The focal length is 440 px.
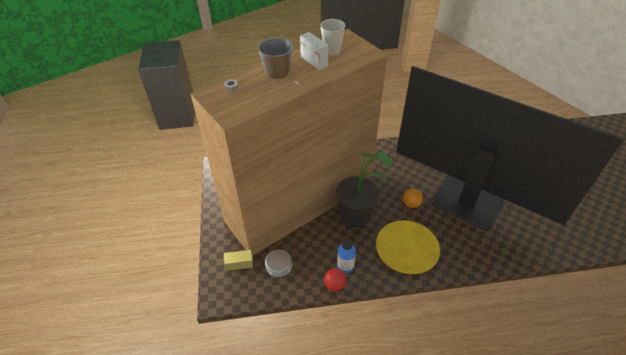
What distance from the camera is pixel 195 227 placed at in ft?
8.532

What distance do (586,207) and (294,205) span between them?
104.4 cm

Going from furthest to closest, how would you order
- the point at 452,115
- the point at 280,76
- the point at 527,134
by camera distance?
the point at 452,115 → the point at 527,134 → the point at 280,76

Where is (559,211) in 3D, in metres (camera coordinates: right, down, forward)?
(0.771, 0.107, 1.383)

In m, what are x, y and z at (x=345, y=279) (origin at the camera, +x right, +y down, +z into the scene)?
(0.100, 0.312, 1.347)

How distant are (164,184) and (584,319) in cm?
247.3

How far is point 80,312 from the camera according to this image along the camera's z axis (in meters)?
2.250

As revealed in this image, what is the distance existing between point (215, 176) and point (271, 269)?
1.099 feet

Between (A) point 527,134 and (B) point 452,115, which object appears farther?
(B) point 452,115

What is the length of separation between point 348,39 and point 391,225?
0.626 metres

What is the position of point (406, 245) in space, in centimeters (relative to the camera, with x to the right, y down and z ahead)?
(31.0, 22.6, 146.5)

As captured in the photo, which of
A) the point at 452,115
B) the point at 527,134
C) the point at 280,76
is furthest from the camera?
the point at 452,115

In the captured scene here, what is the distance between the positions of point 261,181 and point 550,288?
184.2 cm

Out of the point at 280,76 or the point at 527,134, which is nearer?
the point at 280,76

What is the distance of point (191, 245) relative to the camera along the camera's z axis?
251.7cm

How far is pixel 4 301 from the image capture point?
2.296m

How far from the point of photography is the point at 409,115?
1488 millimetres

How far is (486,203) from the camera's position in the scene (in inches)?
62.03

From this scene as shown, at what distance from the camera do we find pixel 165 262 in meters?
2.441

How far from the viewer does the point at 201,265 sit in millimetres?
1426

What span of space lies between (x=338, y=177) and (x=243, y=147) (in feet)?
1.513

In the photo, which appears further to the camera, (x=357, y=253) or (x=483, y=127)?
(x=357, y=253)

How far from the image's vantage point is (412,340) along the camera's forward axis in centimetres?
213.6
